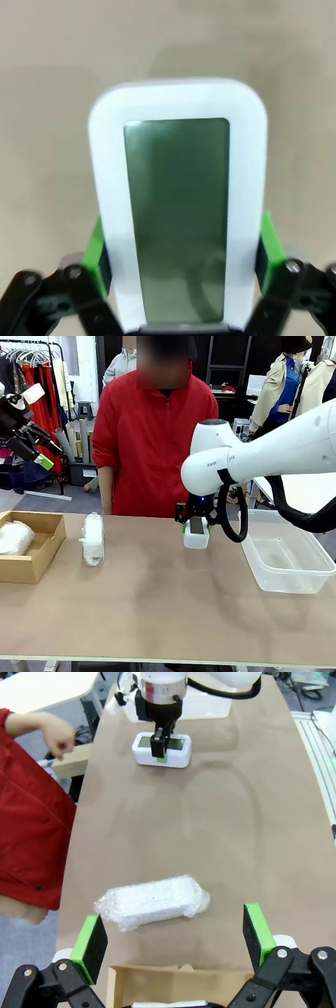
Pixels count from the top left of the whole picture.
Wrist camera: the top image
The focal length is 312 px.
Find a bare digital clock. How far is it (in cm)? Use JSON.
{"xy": [177, 193], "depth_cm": 11.1}
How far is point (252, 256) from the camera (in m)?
0.12
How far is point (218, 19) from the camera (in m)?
0.23
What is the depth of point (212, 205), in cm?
11.2
